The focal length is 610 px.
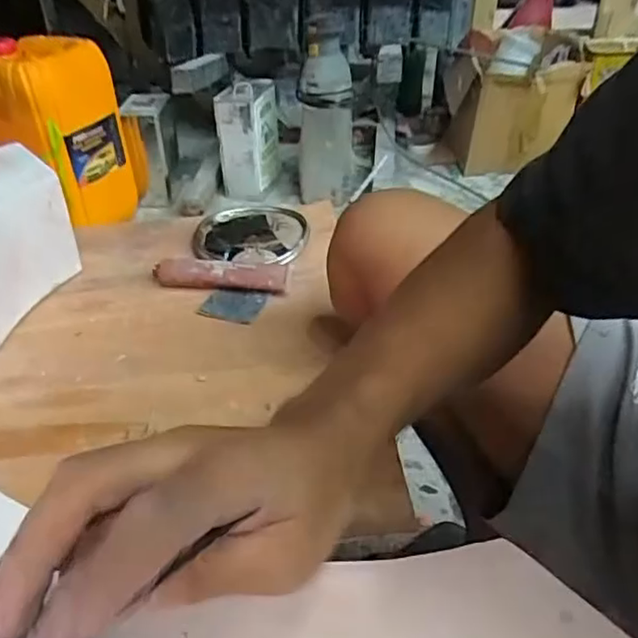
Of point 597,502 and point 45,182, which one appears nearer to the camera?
point 597,502

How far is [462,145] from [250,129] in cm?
51.8

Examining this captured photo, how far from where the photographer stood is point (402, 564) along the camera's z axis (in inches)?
12.59

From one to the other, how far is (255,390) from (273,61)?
1.497 metres

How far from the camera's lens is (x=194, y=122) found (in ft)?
5.698

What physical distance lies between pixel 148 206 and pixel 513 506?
49.57 inches

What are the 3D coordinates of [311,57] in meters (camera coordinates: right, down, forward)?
(-0.024, -0.538, 1.336)

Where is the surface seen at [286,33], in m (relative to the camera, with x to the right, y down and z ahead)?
(-0.098, -0.762, 1.731)

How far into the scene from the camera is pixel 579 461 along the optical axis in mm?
490

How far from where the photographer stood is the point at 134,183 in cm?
143.1

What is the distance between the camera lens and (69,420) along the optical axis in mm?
574

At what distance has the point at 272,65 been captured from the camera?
187.5 centimetres

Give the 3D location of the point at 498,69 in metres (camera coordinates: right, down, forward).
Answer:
(0.383, -0.535, 1.441)

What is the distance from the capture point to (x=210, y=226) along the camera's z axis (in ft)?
2.722

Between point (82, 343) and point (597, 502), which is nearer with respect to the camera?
point (597, 502)

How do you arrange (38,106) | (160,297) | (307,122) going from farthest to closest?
(307,122)
(38,106)
(160,297)

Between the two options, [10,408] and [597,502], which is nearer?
[597,502]

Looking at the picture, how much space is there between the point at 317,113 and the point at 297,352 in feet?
2.923

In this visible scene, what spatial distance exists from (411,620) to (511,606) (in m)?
0.051

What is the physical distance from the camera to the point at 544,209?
0.344 metres

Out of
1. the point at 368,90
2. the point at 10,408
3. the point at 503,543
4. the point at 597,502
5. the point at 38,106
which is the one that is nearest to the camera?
the point at 503,543

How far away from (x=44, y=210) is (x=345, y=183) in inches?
36.79

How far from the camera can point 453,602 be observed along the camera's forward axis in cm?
30.1
